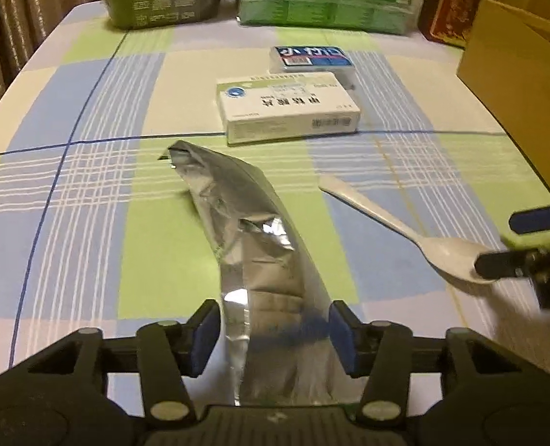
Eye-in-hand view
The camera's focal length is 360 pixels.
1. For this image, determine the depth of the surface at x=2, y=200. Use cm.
24.1
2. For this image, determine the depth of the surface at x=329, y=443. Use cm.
5.2
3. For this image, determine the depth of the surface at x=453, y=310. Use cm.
21.5
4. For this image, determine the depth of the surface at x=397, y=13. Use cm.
46.3
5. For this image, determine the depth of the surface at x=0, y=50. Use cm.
103.4
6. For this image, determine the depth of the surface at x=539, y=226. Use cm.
20.7
